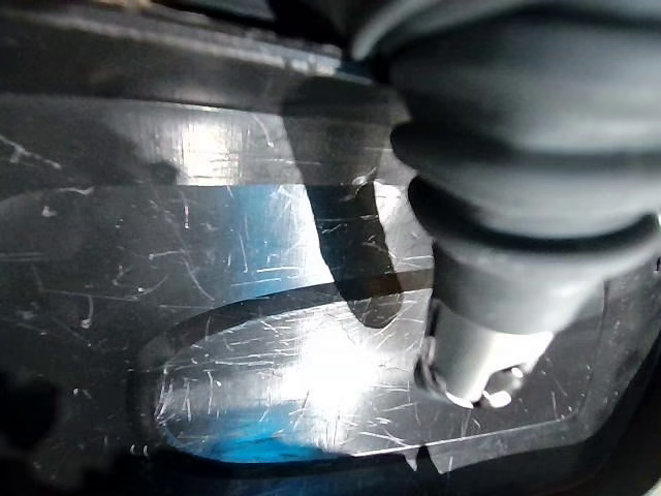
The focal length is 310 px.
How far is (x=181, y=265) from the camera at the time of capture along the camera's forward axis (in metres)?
0.107

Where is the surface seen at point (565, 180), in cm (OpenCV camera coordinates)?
(5.7, -2.0, 7.9)

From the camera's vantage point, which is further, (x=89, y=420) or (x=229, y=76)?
(x=89, y=420)

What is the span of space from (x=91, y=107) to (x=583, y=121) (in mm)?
120

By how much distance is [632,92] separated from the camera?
0.066 metres

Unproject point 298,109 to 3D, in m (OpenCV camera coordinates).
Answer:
(-0.012, -0.042, 0.087)

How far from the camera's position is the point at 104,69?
0.072 metres

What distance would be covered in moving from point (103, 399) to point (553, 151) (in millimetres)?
169

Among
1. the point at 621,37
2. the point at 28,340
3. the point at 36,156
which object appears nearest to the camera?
the point at 621,37

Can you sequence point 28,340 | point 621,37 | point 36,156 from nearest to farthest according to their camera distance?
point 621,37, point 36,156, point 28,340

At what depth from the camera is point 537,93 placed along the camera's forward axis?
0.230ft

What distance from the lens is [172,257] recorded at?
4.13 inches

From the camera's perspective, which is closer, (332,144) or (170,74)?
(170,74)

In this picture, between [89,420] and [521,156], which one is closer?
[521,156]

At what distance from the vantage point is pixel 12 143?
7.8 centimetres

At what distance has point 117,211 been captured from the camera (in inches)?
3.72

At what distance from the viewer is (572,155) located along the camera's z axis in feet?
0.253

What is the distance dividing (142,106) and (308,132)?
4.4 centimetres

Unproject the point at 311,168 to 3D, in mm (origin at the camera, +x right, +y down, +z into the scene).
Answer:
(-9, -28, 97)

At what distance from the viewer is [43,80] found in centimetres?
7.1

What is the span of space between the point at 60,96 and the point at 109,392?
0.103 meters

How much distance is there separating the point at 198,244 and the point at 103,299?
3.8cm
